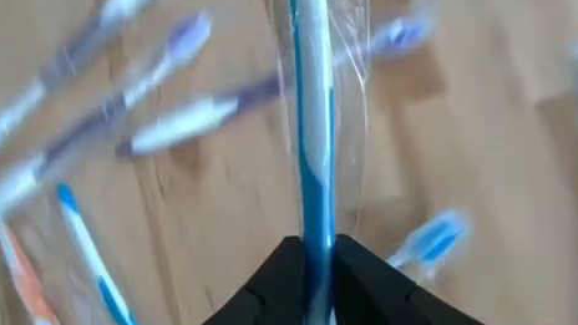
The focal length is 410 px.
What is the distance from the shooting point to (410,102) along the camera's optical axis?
0.760 feet

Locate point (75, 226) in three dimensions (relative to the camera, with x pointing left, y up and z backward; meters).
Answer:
(0.113, -0.033, -0.209)

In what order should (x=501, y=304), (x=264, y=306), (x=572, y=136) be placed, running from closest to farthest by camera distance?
(x=264, y=306) < (x=501, y=304) < (x=572, y=136)

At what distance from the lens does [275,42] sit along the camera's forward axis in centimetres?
23.9

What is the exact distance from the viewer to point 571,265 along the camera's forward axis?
0.21 metres

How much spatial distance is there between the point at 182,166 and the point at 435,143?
5.50 inches

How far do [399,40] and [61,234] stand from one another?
21.6 centimetres

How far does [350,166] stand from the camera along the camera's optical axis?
22.2 centimetres

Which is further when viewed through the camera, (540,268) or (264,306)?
(540,268)

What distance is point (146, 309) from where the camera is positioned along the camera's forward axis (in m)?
0.20

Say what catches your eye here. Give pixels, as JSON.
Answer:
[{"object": "wrapped blue-and-white toothbrush", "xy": [308, 143]}]

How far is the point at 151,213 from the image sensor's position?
21.4cm

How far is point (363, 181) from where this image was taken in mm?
220

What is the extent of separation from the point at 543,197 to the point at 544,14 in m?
0.11

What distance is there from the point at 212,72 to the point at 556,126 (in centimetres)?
19.7

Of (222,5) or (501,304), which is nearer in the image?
(501,304)

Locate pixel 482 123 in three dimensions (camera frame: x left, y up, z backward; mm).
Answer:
(-109, 21, -229)

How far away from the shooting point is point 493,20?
9.65 inches
